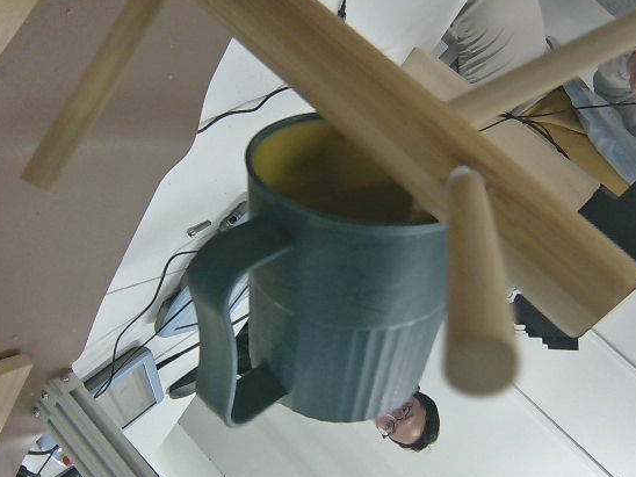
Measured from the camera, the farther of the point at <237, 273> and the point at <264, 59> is the point at <264, 59>.
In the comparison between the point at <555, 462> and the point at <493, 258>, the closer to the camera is the point at <493, 258>.
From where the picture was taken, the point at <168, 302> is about 36.8 inches away.
